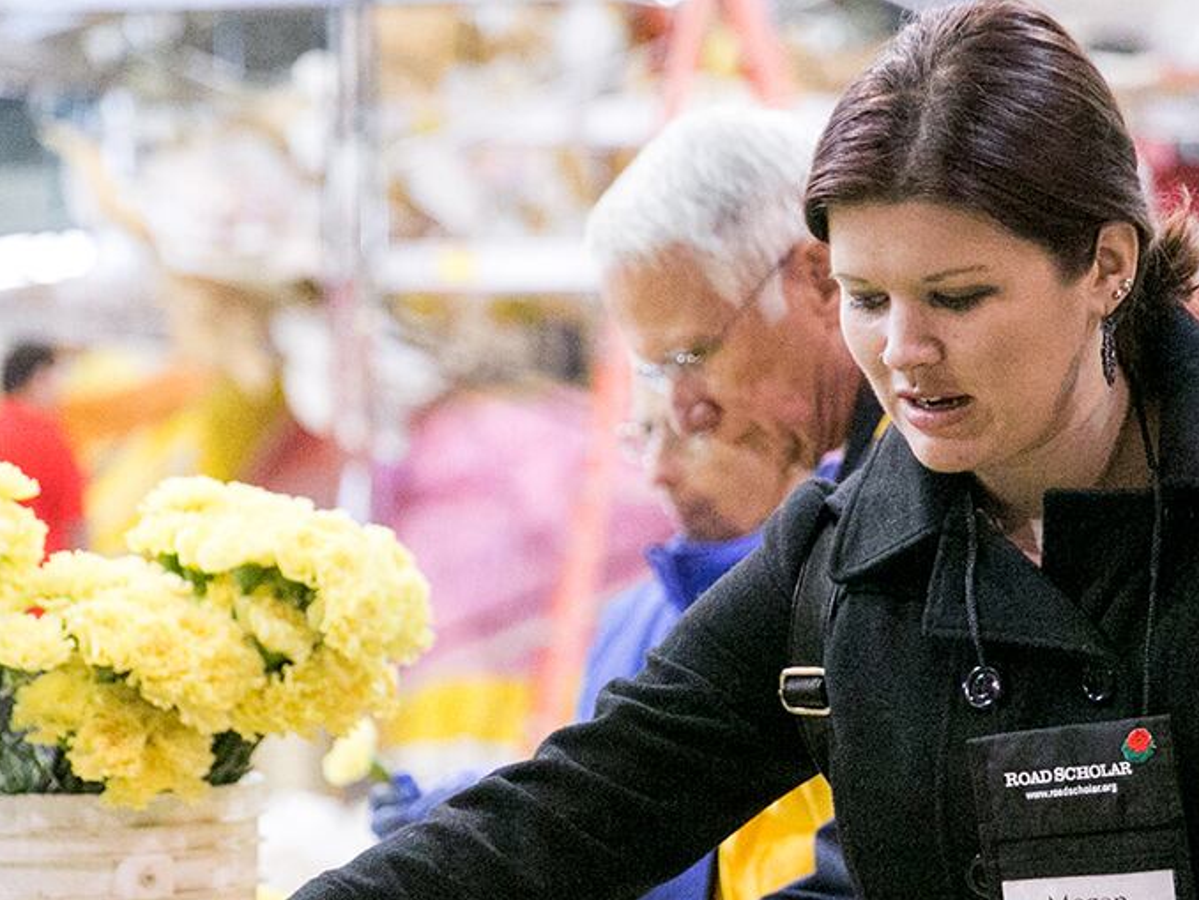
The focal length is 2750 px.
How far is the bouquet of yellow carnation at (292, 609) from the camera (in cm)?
223.8
